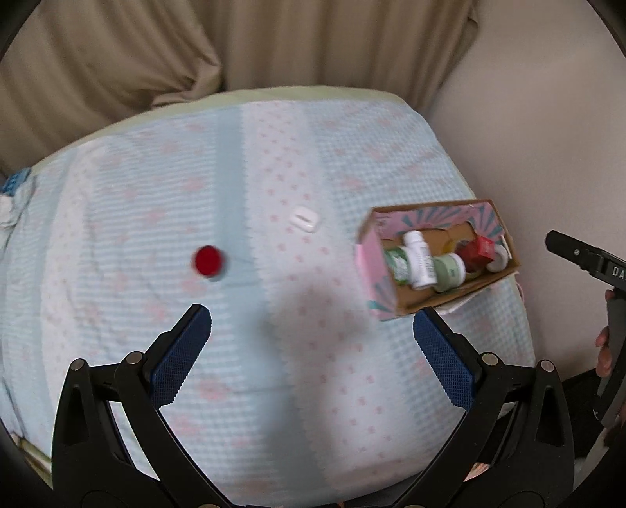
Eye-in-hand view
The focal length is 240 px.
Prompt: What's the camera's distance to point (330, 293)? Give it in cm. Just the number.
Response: 40.3

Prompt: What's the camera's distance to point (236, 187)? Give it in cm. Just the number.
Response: 46.9

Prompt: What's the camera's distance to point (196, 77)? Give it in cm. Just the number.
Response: 55.3

